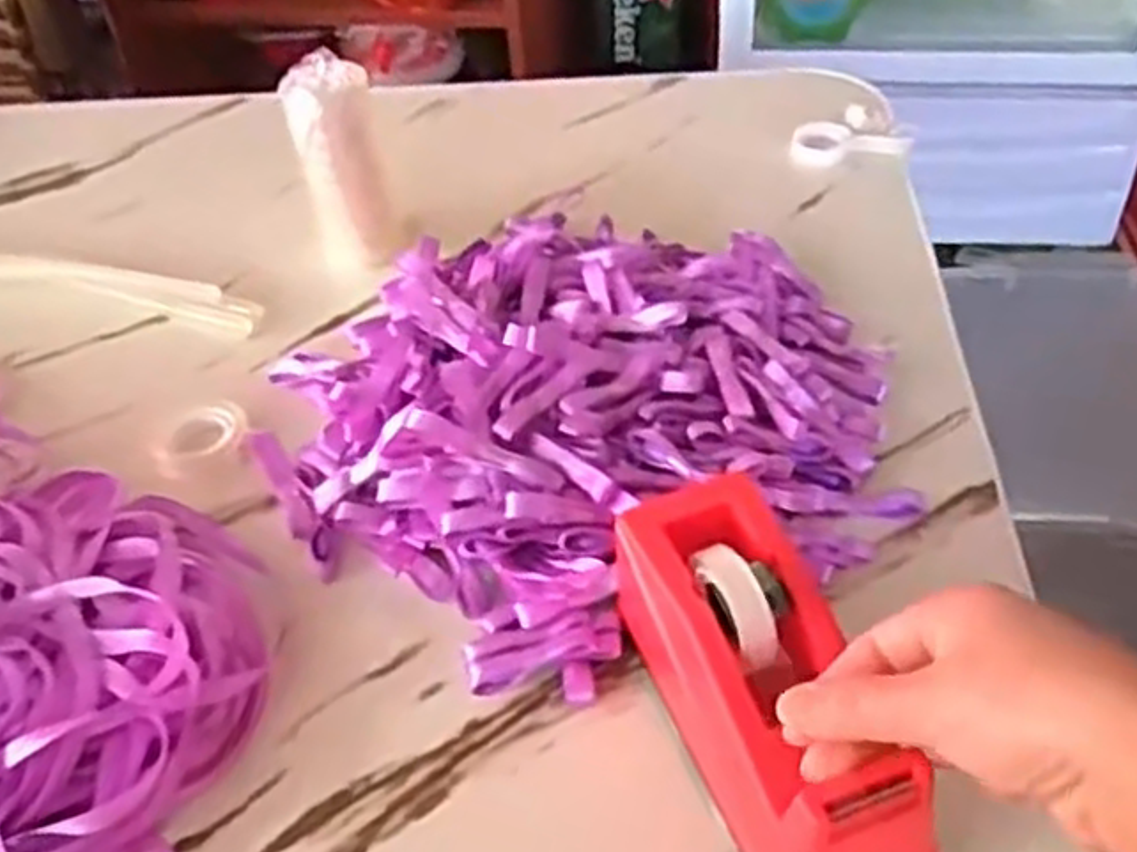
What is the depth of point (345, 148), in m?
0.612
